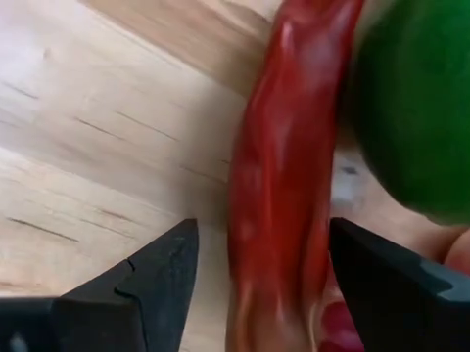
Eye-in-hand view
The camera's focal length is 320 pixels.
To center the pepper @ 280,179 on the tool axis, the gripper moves 0.2 centimeters to the right and 2.3 centimeters up.
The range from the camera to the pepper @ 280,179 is 9.1 centimeters.
